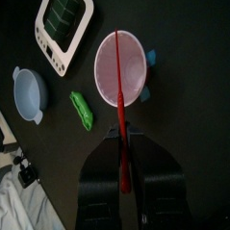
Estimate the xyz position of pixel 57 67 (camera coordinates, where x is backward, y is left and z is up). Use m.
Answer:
(-0.431, 0.166, 0.102)

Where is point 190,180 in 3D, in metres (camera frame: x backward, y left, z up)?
(-0.313, -0.158, -0.102)

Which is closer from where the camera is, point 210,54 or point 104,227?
point 104,227

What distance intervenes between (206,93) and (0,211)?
0.870 m

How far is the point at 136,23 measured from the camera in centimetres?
32.1

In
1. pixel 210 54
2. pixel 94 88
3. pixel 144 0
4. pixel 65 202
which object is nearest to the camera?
pixel 210 54

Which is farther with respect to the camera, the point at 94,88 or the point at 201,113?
the point at 94,88

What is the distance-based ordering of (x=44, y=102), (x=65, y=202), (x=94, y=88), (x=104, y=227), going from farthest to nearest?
(x=65, y=202)
(x=44, y=102)
(x=94, y=88)
(x=104, y=227)

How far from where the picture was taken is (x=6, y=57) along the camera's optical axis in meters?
0.586

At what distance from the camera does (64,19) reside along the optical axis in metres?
0.357

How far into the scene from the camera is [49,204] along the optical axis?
593 millimetres

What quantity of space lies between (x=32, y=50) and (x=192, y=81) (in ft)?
1.614

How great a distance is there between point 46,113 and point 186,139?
43.2cm

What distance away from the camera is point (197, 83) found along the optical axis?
0.282 metres

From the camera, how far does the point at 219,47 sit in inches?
10.17

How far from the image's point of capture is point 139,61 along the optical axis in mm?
308

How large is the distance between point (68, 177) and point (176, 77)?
0.403 meters

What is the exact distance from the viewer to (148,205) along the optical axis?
0.072 meters

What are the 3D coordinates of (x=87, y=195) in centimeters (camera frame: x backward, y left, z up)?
(-7.1, 1.3, -2.8)

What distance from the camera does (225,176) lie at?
0.920ft

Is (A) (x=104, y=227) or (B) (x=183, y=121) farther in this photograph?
(B) (x=183, y=121)

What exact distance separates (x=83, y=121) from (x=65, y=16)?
0.650ft

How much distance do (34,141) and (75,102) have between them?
27.6 centimetres
